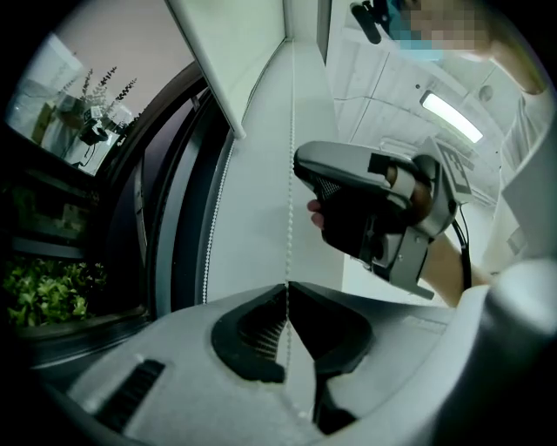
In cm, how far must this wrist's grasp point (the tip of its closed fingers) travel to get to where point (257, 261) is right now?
10.4

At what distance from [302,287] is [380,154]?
0.396 ft

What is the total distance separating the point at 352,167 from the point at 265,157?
18.9cm

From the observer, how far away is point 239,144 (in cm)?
25.0

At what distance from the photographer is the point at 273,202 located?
21.8cm

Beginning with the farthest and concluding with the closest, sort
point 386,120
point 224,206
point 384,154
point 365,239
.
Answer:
point 386,120 > point 224,206 > point 365,239 > point 384,154

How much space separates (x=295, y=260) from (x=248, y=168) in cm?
18.5

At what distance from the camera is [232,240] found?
211mm

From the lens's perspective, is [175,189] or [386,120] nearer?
[175,189]

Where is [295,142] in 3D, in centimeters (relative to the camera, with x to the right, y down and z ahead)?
(2.9, -16.0, 23.8)

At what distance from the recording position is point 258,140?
248 millimetres

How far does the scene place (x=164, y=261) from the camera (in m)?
0.15

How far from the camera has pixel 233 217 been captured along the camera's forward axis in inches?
8.60

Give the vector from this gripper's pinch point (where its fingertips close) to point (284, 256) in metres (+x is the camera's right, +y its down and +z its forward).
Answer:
(-0.003, 0.000, 0.091)

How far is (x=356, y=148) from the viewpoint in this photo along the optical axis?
0.09 m

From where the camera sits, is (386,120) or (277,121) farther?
(386,120)

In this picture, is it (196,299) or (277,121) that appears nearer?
(196,299)

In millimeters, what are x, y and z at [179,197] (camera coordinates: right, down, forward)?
(-158, -39, 173)

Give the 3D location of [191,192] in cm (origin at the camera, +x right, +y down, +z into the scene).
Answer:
(-15.4, -5.2, 19.6)

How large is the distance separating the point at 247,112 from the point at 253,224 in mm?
288

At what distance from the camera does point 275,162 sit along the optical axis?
0.765ft

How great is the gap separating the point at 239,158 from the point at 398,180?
0.26 m

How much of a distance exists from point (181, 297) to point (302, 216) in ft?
0.79

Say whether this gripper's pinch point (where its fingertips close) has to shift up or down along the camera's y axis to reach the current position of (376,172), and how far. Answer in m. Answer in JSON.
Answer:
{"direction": "up", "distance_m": 0.091}

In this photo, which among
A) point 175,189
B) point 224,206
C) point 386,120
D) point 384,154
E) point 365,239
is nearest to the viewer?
point 384,154

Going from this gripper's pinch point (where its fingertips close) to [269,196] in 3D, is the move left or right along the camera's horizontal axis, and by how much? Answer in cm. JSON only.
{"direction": "left", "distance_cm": 2.8}

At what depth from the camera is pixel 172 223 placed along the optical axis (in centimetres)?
16.5
